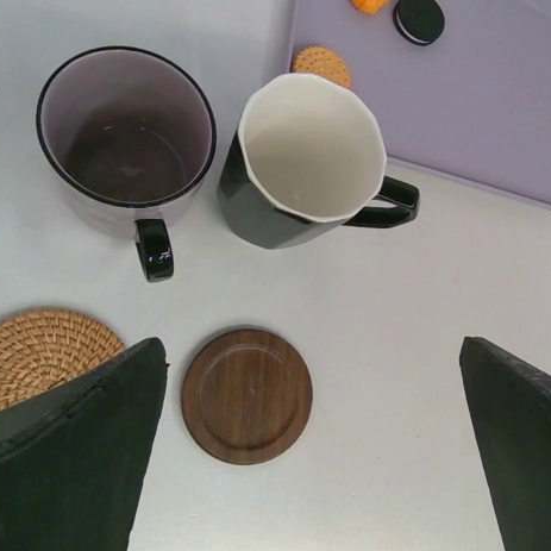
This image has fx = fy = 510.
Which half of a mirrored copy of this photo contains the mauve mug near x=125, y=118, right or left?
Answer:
right
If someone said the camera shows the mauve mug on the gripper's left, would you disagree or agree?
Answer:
agree
